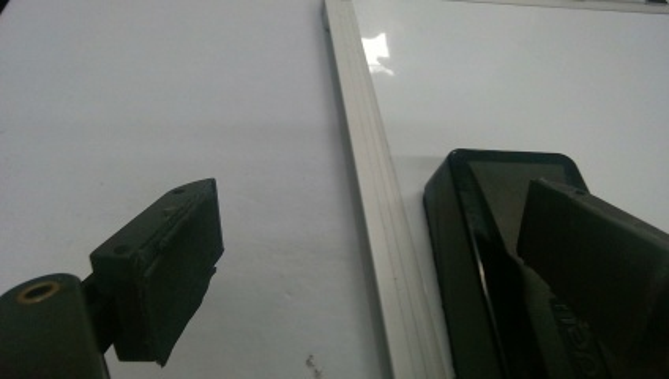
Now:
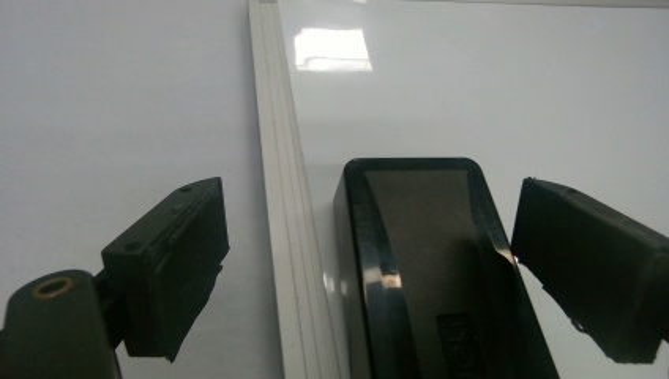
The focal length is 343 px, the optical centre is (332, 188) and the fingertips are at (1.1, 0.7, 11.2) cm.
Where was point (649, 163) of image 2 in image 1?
out of view
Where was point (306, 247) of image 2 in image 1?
[399, 232]
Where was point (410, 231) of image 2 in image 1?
[517, 219]
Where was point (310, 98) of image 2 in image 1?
[390, 96]
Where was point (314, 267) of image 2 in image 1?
[408, 251]
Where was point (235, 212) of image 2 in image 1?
[322, 197]
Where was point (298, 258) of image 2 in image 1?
[393, 241]
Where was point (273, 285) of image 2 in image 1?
[371, 265]
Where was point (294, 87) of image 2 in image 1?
[375, 86]
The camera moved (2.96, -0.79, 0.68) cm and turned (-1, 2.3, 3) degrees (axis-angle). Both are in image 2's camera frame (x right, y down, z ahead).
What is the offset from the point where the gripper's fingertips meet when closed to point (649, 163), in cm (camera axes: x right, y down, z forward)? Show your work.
Same point in image 1: out of view, so can't triangulate
Depth by eye ≈ 17.8 cm
Right of the camera = (x − centre x) × depth / focal length = (649 − 332) × 17.8 / 343 = 16.5 cm
Down from the camera = (y − centre y) × depth / focal length = (163 − 188) × 17.8 / 343 = -1.3 cm
From the fingertips = (right, down, depth) − fingertips = (16.5, -1.3, 17.8) − (1.1, 0.7, 11.2) = (15.4, -2.0, 6.6) cm
If I closed now, would that point be between the fingertips? no
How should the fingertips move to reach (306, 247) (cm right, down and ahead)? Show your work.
Same point in image 1: (399, 232)
Lens distortion: small
Corrected for the turn = (399, 232) rotated by (1, -2.3, -3) degrees = (387, 222)
Disparity in x = 387 − 306 = 81 px
Pixels from centre = 387 − 332 = 55 px
Depth = (focal length × move right − pixels from centre × move ahead) / disparity = (343 × 2.96 − 55 × 0.68) / 81 = (1015.28 − 37.4) / 81 = 977.88 / 81 = 12.1 cm
Right of the camera = (x − centre x) × depth / focal length = (306 − 332) × 12.1 / 343 = -0.9 cm
Down from the camera = (y − centre y) × depth / focal length = (247 − 188) × 12.1 / 343 = 2.1 cm
From the fingertips = (right, down, depth) − fingertips = (-0.9, 2.1, 12.1) − (1.1, 0.7, 11.2) = (-2.0, 1.4, 0.9) cm
If I closed now, would that point be between the fingertips? maybe
